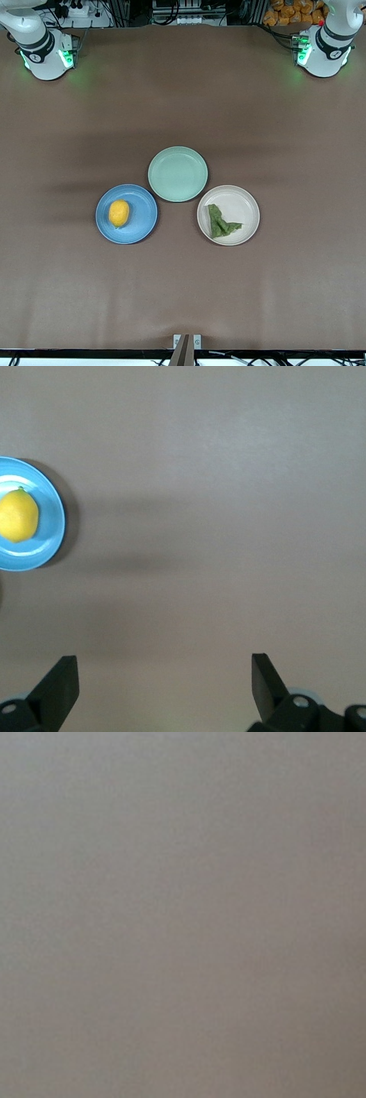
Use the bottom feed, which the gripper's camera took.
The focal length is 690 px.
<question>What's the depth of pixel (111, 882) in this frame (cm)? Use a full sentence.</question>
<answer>The camera is separated from pixel (111, 882) by 62.0 cm.</answer>
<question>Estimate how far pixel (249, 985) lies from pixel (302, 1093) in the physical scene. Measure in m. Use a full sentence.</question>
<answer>Measured point to point, pixel (302, 1093) and pixel (249, 985) are 0.124 m apart.</answer>
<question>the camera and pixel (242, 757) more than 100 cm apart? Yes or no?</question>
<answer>No.</answer>
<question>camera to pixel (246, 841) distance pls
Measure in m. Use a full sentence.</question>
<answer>Along the camera's viewing axis, pixel (246, 841) is 0.597 m out.</answer>
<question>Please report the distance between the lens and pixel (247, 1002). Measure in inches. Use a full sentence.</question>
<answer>Measured from the camera, pixel (247, 1002) is 25.0 in away.</answer>
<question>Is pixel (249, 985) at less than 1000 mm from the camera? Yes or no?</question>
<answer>Yes.</answer>
